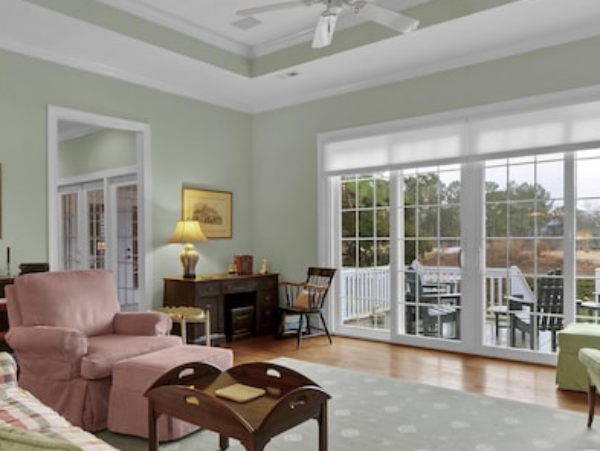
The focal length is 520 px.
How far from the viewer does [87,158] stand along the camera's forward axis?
7.64 metres

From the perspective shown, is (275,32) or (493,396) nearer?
(493,396)

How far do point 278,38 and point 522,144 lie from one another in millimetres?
2693

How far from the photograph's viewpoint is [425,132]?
5490mm

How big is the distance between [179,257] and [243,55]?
2.39m

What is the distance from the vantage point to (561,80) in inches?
180

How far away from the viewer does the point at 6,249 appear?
15.5 ft

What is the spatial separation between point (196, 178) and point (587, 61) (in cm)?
428

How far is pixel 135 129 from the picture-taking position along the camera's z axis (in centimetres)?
574

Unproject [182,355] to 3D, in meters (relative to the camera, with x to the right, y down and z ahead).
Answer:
(-0.72, 0.80, 3.18)

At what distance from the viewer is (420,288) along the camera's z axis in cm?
562

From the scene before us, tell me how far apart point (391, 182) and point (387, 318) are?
5.16 ft

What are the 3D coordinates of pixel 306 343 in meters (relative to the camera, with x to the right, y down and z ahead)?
(0.08, 1.35, 5.87)

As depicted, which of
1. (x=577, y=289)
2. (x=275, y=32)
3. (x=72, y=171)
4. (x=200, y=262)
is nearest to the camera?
(x=577, y=289)

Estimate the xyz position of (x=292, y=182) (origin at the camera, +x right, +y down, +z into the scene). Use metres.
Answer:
(-0.09, -0.54, 6.65)

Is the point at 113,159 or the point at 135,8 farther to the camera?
the point at 113,159

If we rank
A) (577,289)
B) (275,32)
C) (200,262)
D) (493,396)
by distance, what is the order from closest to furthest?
(493,396) < (577,289) < (275,32) < (200,262)

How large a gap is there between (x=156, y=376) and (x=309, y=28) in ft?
12.1

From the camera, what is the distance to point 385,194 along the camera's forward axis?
596 centimetres

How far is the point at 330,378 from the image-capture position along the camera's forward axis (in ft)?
14.2

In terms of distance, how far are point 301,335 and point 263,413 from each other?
13.4ft

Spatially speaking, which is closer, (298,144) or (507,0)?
(507,0)

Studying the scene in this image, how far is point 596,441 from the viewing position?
2.85 metres
